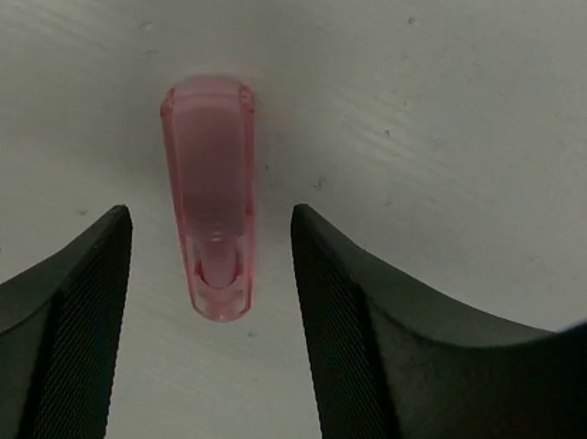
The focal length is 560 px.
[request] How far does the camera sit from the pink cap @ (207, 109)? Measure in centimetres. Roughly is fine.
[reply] It's 15 centimetres away.
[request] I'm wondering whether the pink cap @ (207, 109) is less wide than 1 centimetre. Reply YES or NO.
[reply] NO.
